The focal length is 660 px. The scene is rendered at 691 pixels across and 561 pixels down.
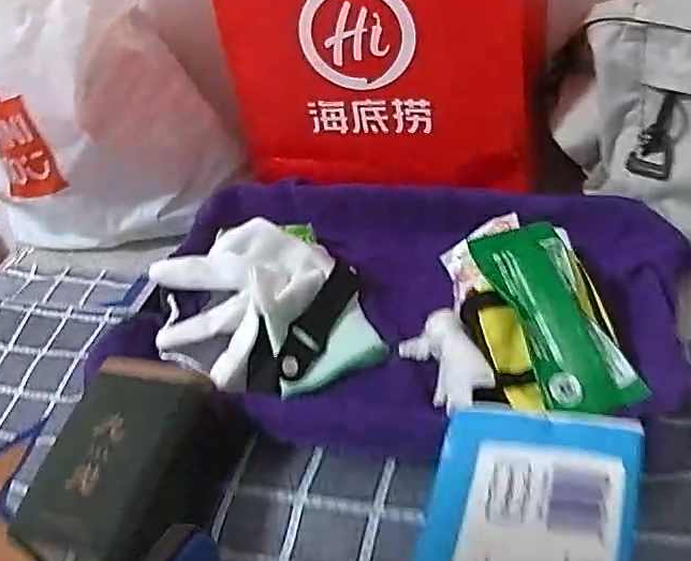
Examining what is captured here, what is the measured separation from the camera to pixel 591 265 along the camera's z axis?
42.5 cm

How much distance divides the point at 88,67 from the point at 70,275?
0.187 meters

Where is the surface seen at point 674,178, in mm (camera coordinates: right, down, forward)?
(220, -74, 407)

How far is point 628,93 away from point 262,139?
11.21 inches

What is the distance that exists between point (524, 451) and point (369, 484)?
103mm

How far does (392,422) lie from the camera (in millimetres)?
330

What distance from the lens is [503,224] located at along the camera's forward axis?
43.5 cm

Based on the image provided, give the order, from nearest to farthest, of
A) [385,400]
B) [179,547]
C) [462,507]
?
[179,547]
[462,507]
[385,400]

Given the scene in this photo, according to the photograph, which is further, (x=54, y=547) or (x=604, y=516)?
(x=54, y=547)

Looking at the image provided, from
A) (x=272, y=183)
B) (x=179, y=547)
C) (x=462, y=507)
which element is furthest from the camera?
(x=272, y=183)

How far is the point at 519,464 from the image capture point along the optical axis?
0.266 metres

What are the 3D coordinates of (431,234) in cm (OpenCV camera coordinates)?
(6.4, -3.4, 48.8)

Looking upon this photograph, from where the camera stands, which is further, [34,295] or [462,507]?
[34,295]

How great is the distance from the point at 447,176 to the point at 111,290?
0.934 feet

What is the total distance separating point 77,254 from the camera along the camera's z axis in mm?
573

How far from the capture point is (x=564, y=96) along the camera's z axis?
0.469 meters

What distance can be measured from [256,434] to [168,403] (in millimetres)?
69

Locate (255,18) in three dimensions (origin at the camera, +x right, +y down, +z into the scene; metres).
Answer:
(-0.073, -0.191, 0.458)

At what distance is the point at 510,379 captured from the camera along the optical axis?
0.335 m

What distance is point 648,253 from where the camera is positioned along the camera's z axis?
1.293 ft

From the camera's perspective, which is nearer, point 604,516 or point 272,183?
point 604,516

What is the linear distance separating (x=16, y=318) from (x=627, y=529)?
496 mm

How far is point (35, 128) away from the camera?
46.3 centimetres
